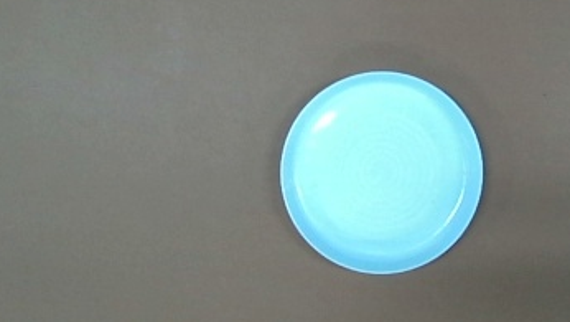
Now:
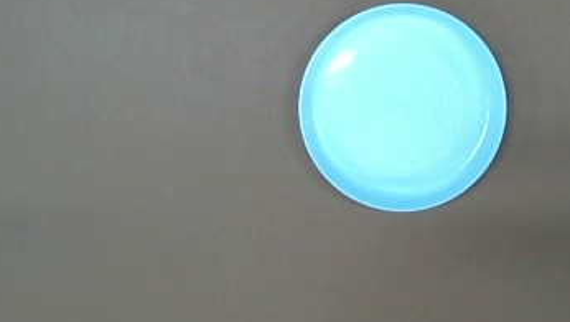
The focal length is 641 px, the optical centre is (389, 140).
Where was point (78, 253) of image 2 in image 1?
[50, 311]
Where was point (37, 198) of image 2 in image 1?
[10, 254]
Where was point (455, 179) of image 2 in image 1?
[432, 242]
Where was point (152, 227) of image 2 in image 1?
[128, 285]
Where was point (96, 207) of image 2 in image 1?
[71, 264]
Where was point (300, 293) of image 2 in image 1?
out of view
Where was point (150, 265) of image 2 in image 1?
out of view
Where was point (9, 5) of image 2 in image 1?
out of view
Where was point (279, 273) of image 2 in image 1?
out of view
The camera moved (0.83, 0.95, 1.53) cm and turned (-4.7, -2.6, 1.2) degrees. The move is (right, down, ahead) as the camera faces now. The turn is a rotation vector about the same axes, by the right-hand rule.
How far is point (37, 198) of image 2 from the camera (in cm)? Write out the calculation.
Same point in image 1: (10, 254)
Lens distortion: small
Without the rotation = (10, 254) rotated by (4.7, 2.6, -1.2) degrees = (54, 206)
Parallax in x = 54 - 37 = 17 px
Pixels from centre = 54 - 389 = -335 px
Depth = (focal length * move right - pixels from centre * move ahead) / parallax = (641 * 0.83 - (-335) * 1.53) / 17 = (532.03 - (-512.55)) / 17 = 1044.58 / 17 = 61.4 cm
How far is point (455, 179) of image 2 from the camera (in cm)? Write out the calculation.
Same point in image 1: (432, 242)
Lens distortion: small
Without the rotation = (432, 242) rotated by (4.7, 2.6, -1.2) degrees = (462, 188)
Parallax in y = 188 - 179 = 9 px, too small to triangulate
Depth by eye: about 58.6 cm
